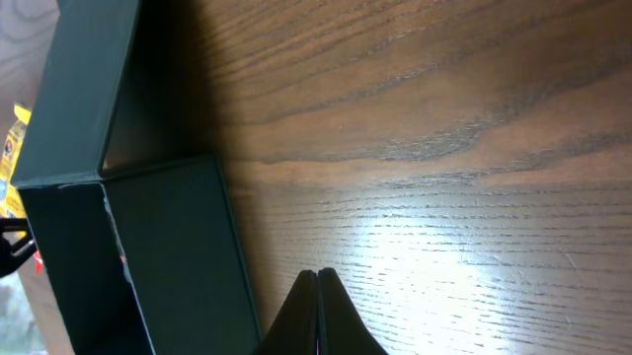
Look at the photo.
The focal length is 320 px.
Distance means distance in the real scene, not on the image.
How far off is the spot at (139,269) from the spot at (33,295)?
Around 85.3 centimetres.

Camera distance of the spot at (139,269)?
Depth: 19.8 centimetres.

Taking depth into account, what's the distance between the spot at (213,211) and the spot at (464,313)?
The distance is about 17.2 centimetres.

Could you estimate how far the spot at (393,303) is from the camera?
Somewhere near 18.0 centimetres.

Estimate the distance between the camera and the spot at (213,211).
23.4 centimetres, roughly.

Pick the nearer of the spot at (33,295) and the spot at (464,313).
The spot at (464,313), by the look of it.

